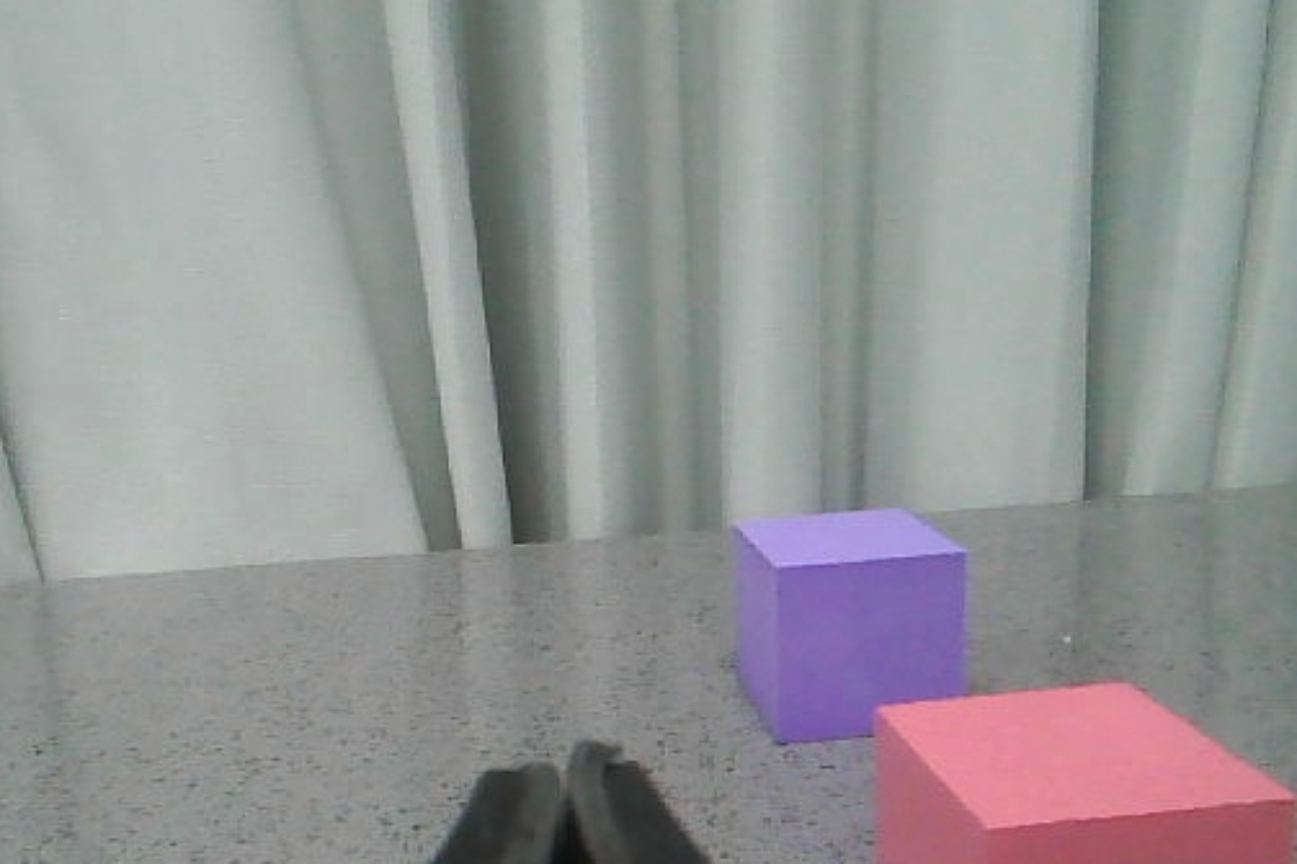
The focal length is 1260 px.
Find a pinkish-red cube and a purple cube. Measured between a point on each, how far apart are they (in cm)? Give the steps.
Pinkish-red cube: at (1084, 862), depth ≈ 23.6 cm
Purple cube: at (849, 597), depth ≈ 39.6 cm
Gap across the image ≈ 4.4 cm
Depth gap = 39.6 − 23.6 = 16.0 cm
Straight-line distance = √(gap across the image² + depth gap²) = √(4.4² + 16.0²) = 16.6 cm
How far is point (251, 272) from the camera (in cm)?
62.6
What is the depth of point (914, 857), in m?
0.275
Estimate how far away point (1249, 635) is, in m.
0.474
